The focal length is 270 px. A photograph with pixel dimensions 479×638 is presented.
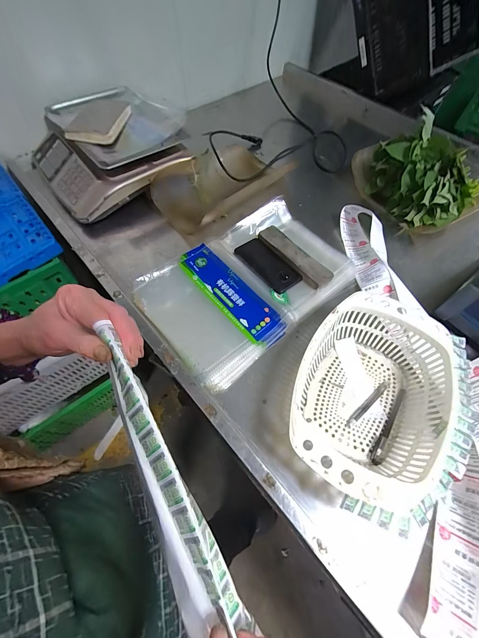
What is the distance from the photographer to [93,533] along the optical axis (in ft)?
1.026

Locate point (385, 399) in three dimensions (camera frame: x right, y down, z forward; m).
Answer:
(0.254, 0.141, 0.472)

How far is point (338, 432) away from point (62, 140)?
2.758ft

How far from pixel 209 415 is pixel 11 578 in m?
0.266

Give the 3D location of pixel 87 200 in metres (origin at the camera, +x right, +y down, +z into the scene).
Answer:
(-0.353, -0.277, 0.633)

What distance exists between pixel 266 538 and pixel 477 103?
2.594 m

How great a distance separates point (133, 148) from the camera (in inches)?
25.13

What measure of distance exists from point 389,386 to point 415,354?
0.239 feet

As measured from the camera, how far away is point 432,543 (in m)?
0.373

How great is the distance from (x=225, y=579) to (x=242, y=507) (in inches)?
36.85

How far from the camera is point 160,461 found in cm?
21.1

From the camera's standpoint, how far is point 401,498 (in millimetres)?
326

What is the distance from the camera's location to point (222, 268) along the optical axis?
1.936 ft

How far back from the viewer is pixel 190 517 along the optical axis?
0.640 ft

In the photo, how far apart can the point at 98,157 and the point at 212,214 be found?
0.267 meters

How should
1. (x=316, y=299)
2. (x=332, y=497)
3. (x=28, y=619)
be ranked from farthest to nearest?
1. (x=316, y=299)
2. (x=332, y=497)
3. (x=28, y=619)

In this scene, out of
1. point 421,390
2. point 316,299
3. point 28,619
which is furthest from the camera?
point 316,299

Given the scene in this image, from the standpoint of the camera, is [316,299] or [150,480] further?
[316,299]

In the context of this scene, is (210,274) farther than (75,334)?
Yes

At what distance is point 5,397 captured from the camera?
69.9cm

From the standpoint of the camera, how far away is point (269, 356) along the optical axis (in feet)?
1.687

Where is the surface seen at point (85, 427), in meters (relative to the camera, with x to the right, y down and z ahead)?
(-0.625, 0.440, 1.107)

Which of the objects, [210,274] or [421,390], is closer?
[421,390]
